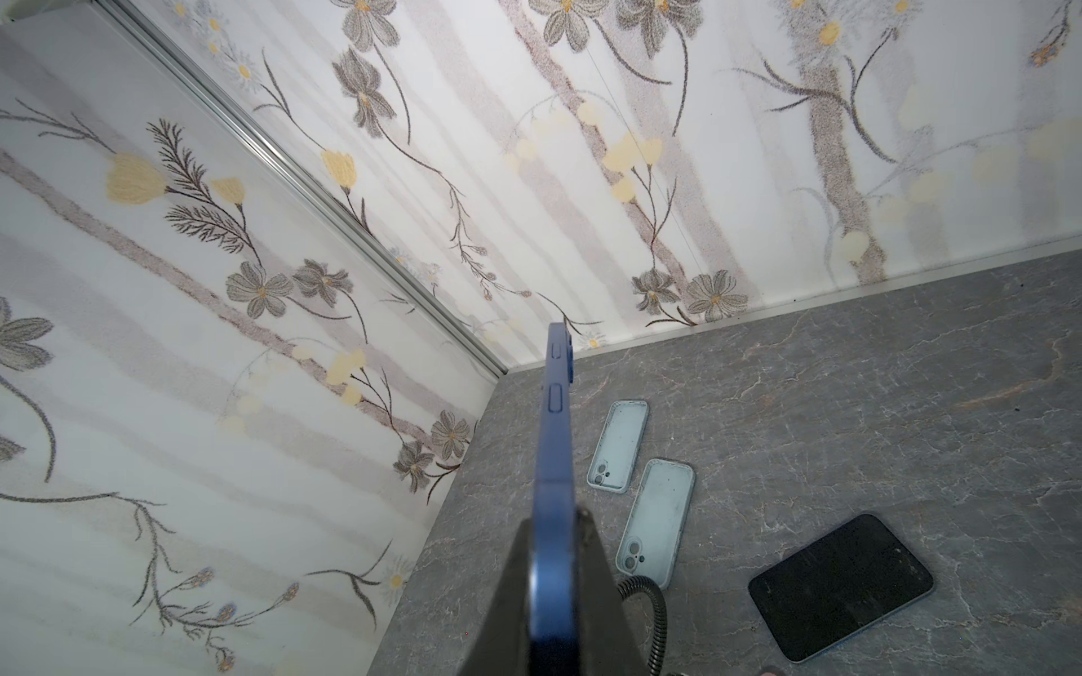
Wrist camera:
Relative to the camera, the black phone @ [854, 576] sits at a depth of 36 cm.
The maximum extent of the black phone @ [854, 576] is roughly 14 cm.
